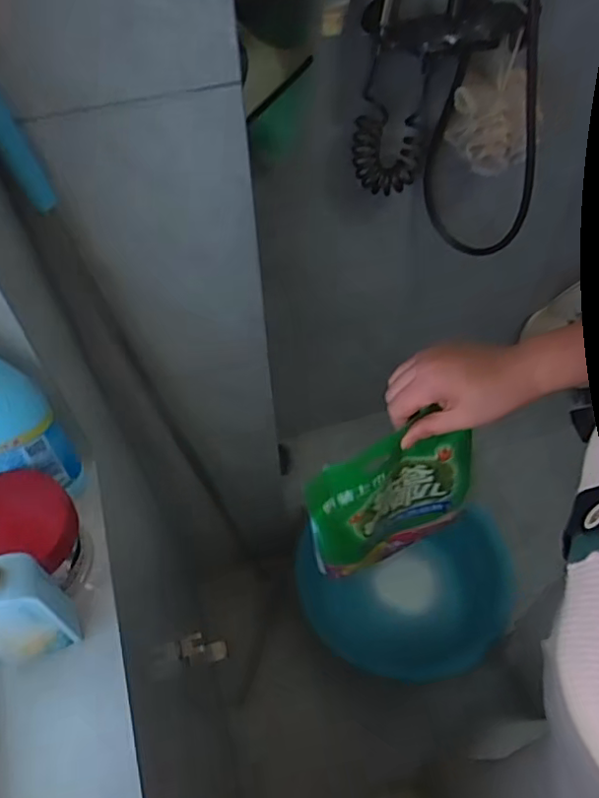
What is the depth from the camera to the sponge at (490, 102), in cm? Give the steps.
Opposite edges: (487, 51), (486, 176)
True span across the line of sight ≈ 20.9 cm
Span in the image = √((487 - 486)² + (176 - 51)²) = 125 px
Focal length ≈ 600 px
Distance = focal length · true span / span in the image = 600 · 20.9 / 125 = 100.3 cm
